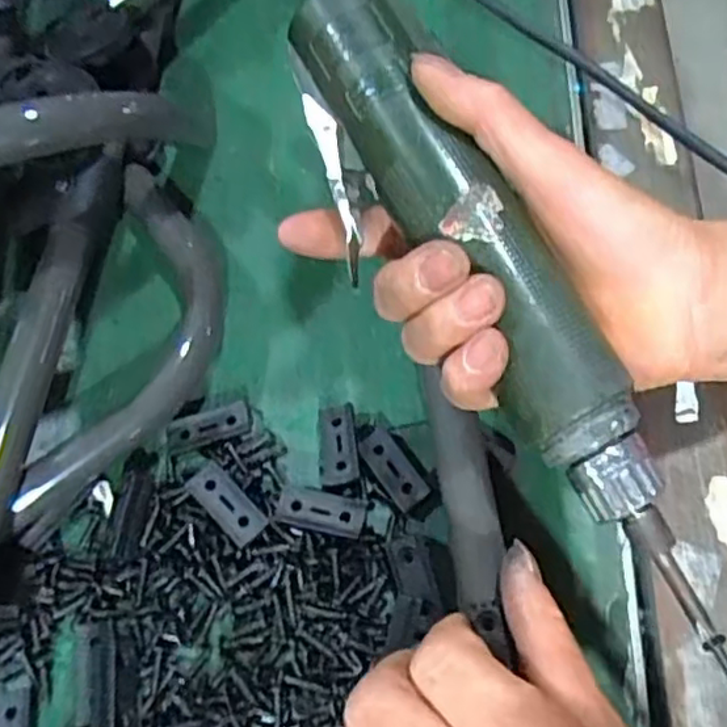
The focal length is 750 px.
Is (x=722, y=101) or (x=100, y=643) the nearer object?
(x=100, y=643)

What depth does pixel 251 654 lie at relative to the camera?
30.1 centimetres

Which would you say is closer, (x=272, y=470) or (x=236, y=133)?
(x=272, y=470)

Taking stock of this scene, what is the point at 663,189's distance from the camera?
0.339 m

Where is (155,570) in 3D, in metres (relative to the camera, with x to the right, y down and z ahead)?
(-0.080, 0.080, 0.315)

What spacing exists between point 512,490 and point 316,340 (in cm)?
11.2

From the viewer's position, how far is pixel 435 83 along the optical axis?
0.236 m

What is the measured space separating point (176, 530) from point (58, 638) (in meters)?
0.058

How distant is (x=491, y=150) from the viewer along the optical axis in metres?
0.242

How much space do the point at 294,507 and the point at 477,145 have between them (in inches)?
6.12

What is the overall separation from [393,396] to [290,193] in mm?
122

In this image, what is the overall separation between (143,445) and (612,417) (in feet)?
0.667

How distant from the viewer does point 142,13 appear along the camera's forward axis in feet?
1.265

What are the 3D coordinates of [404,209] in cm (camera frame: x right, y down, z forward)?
(1.4, -5.1, 24.6)

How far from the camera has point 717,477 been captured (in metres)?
0.289

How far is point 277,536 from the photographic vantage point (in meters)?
0.308

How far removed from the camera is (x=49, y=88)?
1.093 feet

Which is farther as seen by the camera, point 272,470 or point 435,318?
point 272,470

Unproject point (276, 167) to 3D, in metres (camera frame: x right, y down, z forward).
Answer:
(-0.044, -0.101, 0.386)

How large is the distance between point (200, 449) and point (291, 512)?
2.20 inches

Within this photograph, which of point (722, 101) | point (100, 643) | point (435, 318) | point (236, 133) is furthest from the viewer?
point (722, 101)

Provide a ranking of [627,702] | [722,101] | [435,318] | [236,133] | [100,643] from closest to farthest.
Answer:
1. [435,318]
2. [627,702]
3. [100,643]
4. [236,133]
5. [722,101]

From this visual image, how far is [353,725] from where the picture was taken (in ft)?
0.718
